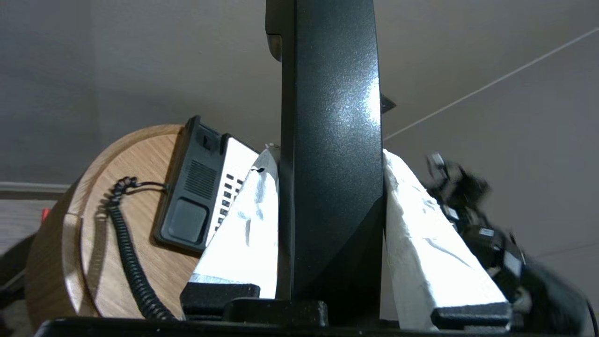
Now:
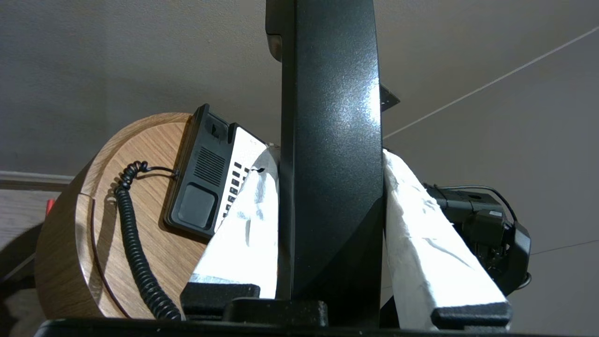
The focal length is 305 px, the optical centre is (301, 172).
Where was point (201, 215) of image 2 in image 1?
[193, 229]
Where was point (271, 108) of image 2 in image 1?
[265, 116]
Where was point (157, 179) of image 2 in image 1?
[147, 194]
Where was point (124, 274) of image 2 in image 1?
[113, 293]
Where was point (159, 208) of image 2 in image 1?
[150, 223]
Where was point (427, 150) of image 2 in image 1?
[424, 154]
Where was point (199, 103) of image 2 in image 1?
[190, 114]
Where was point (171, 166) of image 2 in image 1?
[162, 180]
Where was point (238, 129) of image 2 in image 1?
[231, 140]
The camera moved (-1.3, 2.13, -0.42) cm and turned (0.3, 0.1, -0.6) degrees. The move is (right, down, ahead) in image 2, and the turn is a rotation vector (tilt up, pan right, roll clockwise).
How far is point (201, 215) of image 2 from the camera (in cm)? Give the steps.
In image 1: (193, 229)
Lens distortion: small
Corrected for the turn = (193, 229) rotated by (-0.3, -0.1, 0.6) degrees = (192, 230)
Shift in y = 230 − 215 = 15 px
Pixels from centre = 230 − 172 = 58 px
Depth = (focal length × move down − pixels from centre × move ahead) / shift = (305 × 2.13 − 58 × (-0.42)) / 15 = (649.65 − (-24.36)) / 15 = 674.01 / 15 = 44.9 cm
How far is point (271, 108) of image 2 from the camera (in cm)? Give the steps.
In image 1: (265, 116)
Lens distortion: small
Corrected for the turn = (265, 116) rotated by (-0.3, -0.1, 0.6) degrees = (265, 117)
Shift in y = 117 − 108 = 9 px, too small to triangulate
Depth by eye ≈ 72.7 cm
